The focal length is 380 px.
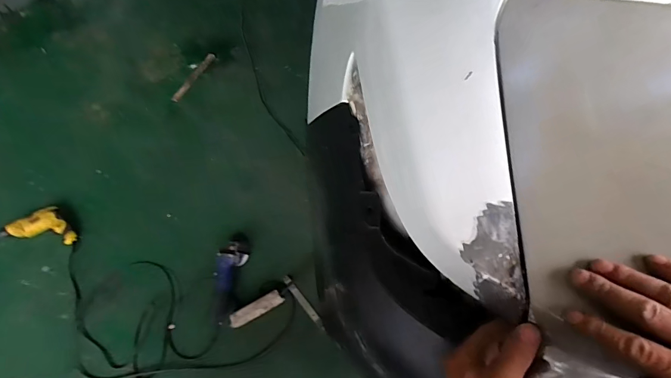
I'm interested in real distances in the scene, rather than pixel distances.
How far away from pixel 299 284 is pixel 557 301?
1.181m

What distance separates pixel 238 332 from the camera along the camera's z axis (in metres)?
1.280

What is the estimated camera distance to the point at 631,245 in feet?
1.053

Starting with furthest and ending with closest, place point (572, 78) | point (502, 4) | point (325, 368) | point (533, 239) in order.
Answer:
point (325, 368)
point (502, 4)
point (572, 78)
point (533, 239)

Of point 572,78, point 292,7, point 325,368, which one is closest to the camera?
point 572,78

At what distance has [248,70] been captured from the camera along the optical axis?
200.1 centimetres

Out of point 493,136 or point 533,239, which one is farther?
point 493,136

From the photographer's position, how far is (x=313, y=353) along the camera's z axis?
124.2 cm

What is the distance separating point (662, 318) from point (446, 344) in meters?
0.247

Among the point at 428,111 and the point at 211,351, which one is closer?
the point at 428,111

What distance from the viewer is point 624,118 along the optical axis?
1.173 feet

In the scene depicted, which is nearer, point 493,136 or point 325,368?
point 493,136

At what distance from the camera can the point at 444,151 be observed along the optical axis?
15.61 inches

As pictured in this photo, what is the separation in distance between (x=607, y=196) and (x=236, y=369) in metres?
1.199

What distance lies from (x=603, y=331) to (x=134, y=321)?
1.392 m

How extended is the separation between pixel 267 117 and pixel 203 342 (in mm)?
997

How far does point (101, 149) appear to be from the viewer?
5.425 ft

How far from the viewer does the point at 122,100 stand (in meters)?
1.820

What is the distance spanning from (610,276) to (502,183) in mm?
113

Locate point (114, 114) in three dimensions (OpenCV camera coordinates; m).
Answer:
(-1.026, -0.346, 1.775)

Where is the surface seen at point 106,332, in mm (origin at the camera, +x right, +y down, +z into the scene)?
(-766, 481, 1281)

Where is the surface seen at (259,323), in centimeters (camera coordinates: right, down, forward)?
(-25.6, 45.2, 128.9)

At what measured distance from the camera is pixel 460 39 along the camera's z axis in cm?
43.5
